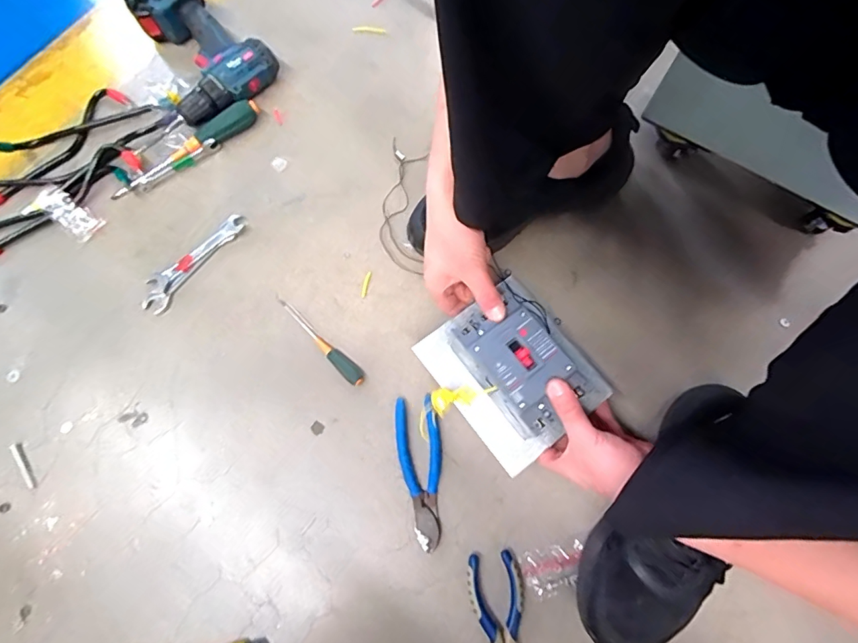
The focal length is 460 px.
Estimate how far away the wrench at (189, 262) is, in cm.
60.3
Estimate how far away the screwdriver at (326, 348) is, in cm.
57.1
